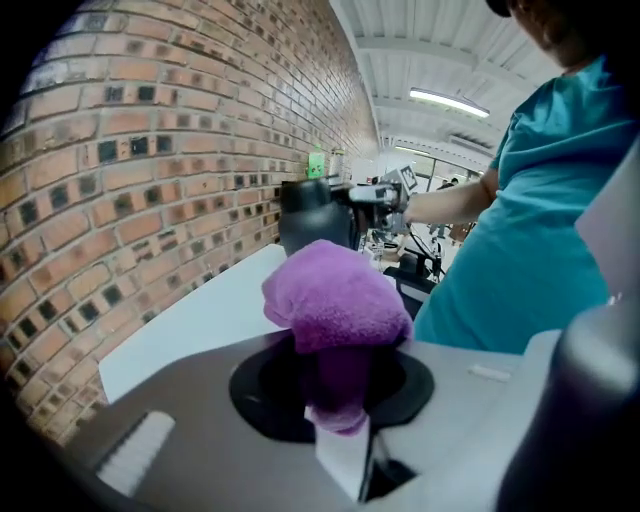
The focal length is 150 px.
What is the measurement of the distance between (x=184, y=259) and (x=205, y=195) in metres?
0.197

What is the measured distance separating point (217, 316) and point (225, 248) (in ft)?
0.804

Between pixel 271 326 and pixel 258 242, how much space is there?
40.4 cm

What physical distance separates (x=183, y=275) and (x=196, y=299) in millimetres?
82

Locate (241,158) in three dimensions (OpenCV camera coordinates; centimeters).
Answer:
(-27.6, -32.7, 43.0)

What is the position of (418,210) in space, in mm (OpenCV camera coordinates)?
(250, -113, 345)

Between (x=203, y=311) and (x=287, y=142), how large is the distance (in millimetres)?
751

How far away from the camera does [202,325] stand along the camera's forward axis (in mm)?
309

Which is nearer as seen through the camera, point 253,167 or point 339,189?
point 339,189

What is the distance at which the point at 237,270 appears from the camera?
0.517 metres

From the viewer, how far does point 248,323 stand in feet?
1.150

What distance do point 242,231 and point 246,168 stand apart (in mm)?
235

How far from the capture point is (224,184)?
409 millimetres

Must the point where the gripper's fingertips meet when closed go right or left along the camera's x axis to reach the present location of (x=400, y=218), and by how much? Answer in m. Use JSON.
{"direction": "right", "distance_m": 0.170}

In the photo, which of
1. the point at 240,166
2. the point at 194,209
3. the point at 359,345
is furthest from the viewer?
the point at 240,166

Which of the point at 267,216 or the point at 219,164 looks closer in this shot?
the point at 219,164

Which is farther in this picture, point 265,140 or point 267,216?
point 267,216

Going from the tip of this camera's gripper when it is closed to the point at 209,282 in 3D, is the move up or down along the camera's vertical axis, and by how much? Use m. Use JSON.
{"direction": "down", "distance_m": 0.044}

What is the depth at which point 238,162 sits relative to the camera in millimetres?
426

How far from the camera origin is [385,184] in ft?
0.915

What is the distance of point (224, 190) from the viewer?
417 millimetres

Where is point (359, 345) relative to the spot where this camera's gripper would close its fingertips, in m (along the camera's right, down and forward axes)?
(0.014, 0.002, -0.029)

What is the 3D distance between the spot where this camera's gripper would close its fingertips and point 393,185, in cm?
29.3

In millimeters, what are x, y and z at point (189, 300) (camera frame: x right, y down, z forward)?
(-402, 141, 360)

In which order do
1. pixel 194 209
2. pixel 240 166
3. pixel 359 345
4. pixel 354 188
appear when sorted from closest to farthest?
1. pixel 359 345
2. pixel 354 188
3. pixel 194 209
4. pixel 240 166

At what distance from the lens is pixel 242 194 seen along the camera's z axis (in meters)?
0.489

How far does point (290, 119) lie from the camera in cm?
55.7
